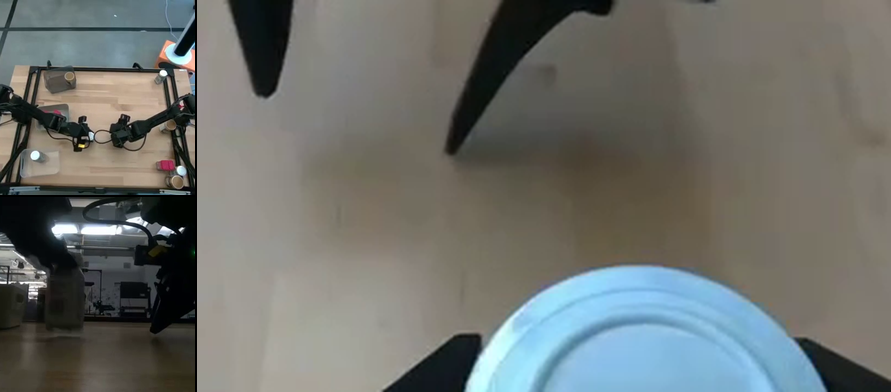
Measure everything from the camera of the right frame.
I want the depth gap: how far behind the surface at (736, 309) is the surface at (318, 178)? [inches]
6.2 inches.
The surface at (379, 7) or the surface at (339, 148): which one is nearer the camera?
The surface at (339, 148).
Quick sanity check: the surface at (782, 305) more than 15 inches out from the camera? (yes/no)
No.
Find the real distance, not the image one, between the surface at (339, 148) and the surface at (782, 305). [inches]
6.2 inches.
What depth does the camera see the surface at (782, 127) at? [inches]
10.1 inches.
